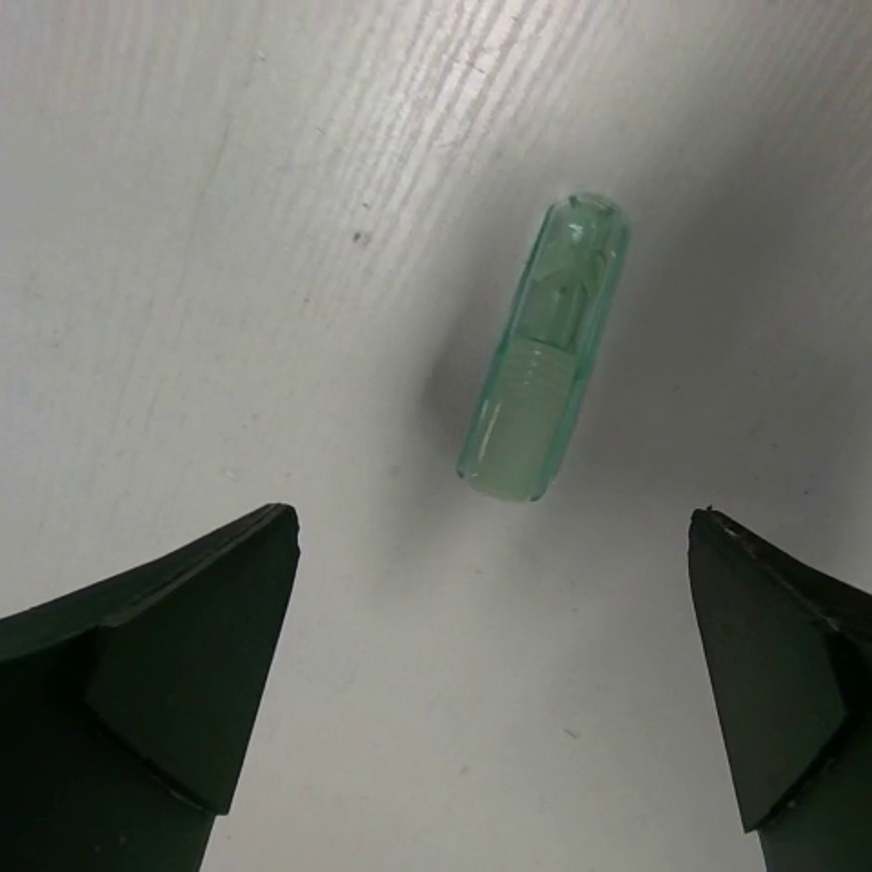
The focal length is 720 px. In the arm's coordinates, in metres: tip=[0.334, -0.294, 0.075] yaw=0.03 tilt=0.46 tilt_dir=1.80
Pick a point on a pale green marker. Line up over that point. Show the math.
Pale green marker: at (542, 362)
Spot straight below the gripper: (514, 427)
Offset right in the image ≈ 0.008 m
Offset up in the image ≈ 0.019 m
Image right, in the arm's axes = (cos(yaw), sin(yaw)) = (cos(0.03), sin(0.03)) = (1.000, 0.030)
Image up, in the arm's axes = (-sin(yaw), cos(yaw)) = (-0.030, 1.000)
Move = offset right × image right + offset up × image up = 0.008 × (1.000, 0.030) + 0.019 × (-0.030, 1.000) = (0.007, 0.019) m
Goal = tip + move = (0.334, -0.294) + (0.007, 0.019) = (0.341, -0.275) m
Length of the move = √(0.007² + 0.019²) = 0.02025 m
Lined up before the move (within 0.02 m)? 0.02025 ≥ 0.02, so no
